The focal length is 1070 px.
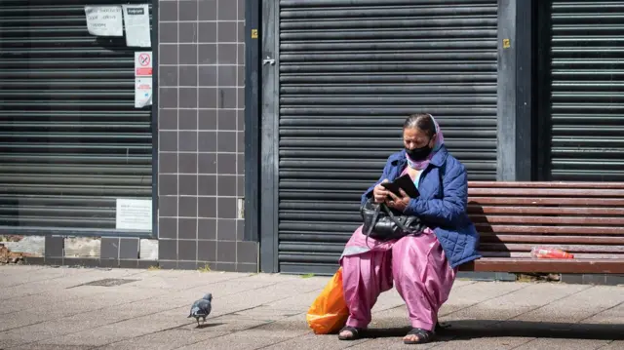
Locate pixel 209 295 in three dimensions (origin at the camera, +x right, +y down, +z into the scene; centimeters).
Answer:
(-71, 83, 739)

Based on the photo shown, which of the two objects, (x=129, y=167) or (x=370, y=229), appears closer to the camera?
(x=370, y=229)

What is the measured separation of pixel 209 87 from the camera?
34.0ft

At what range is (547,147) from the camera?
9.74 metres

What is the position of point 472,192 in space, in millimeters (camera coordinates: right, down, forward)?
(1102, 121, 7375)

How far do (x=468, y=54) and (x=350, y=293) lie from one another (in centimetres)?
369

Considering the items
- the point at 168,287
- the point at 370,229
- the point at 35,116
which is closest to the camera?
the point at 370,229

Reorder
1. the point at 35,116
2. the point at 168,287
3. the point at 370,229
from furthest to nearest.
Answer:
the point at 35,116 → the point at 168,287 → the point at 370,229

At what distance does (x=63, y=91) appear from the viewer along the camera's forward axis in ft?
36.3

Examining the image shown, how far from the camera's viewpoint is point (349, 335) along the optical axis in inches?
266

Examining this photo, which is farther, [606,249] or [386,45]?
[386,45]

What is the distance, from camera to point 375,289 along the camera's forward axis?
22.4ft

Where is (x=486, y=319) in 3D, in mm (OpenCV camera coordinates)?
(1239, 1027, 7645)

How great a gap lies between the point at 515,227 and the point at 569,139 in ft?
8.84

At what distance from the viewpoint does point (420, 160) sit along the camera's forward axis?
276 inches

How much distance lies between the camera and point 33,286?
31.5 feet

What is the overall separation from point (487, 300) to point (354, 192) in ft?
6.57

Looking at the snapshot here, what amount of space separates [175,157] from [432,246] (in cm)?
435

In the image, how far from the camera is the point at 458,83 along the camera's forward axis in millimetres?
9812

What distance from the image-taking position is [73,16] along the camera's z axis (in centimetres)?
1099

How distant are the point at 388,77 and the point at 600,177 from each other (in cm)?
212

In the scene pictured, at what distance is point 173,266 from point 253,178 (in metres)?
1.20

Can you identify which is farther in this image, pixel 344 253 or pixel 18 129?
pixel 18 129
